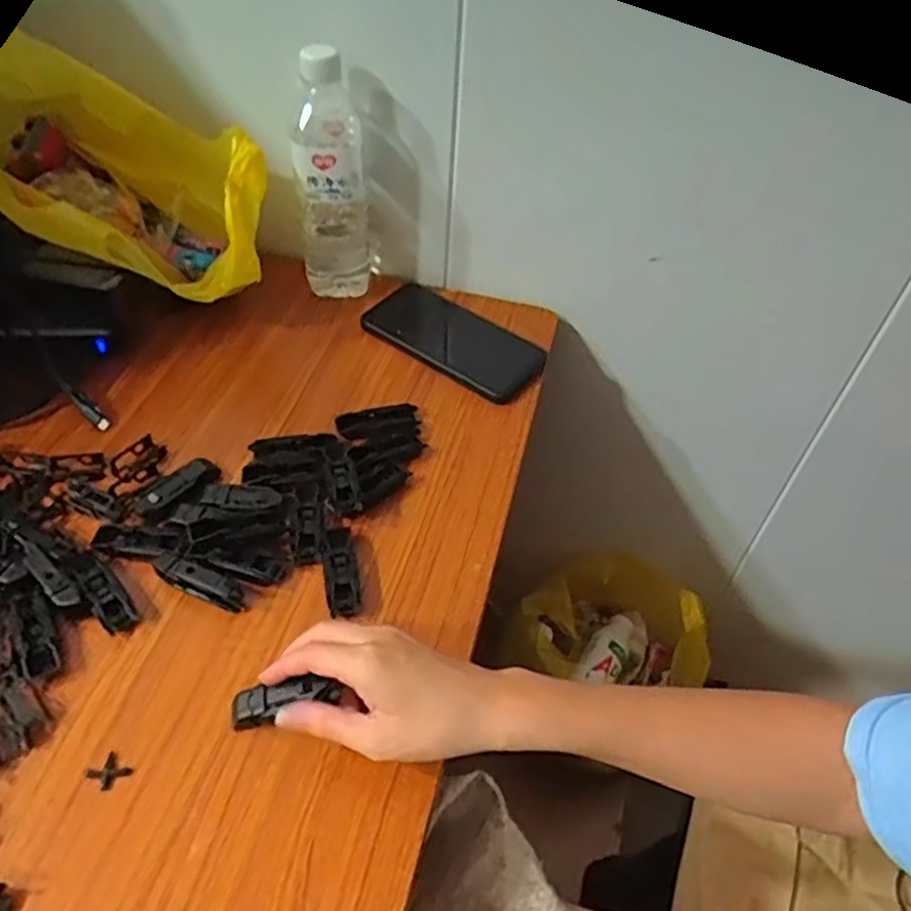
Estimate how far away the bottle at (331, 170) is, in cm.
64.3
